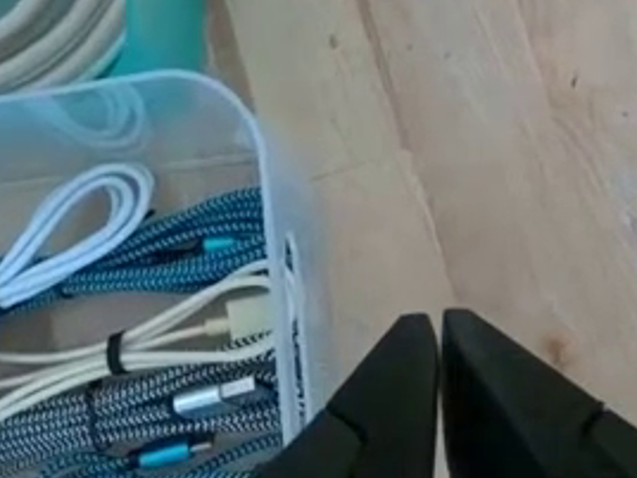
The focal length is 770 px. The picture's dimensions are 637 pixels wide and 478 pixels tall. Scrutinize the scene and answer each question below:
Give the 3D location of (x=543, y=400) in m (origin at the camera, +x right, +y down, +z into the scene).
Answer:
(0.022, 0.016, 0.075)

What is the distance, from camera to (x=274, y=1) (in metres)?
0.264

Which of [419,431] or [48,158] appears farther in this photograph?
[48,158]

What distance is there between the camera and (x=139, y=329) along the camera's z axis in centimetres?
26.1

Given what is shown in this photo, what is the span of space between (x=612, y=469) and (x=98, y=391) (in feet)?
0.751

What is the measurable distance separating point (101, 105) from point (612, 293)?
17.7 centimetres

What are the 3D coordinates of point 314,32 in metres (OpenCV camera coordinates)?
(-0.001, -0.071, 0.260)

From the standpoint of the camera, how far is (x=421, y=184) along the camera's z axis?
0.823ft

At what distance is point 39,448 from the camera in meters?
0.270

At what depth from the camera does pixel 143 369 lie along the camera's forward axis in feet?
0.858

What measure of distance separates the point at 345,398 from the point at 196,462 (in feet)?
0.650

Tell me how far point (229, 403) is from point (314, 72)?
0.371 feet

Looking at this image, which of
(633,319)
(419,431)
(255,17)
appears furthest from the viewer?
(255,17)

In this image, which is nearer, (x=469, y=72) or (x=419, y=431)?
(x=419, y=431)

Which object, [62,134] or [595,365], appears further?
[62,134]

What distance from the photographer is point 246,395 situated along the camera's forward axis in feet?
0.821

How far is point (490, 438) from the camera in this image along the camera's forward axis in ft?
0.252

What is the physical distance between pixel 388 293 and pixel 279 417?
53 millimetres

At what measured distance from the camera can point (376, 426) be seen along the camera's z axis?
0.228 ft

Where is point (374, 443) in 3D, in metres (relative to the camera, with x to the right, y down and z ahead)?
(0.005, 0.018, 0.067)

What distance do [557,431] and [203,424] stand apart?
0.666 ft

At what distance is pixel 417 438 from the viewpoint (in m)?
0.068

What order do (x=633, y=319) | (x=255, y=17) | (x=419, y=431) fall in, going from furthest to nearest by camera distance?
(x=255, y=17) > (x=633, y=319) > (x=419, y=431)
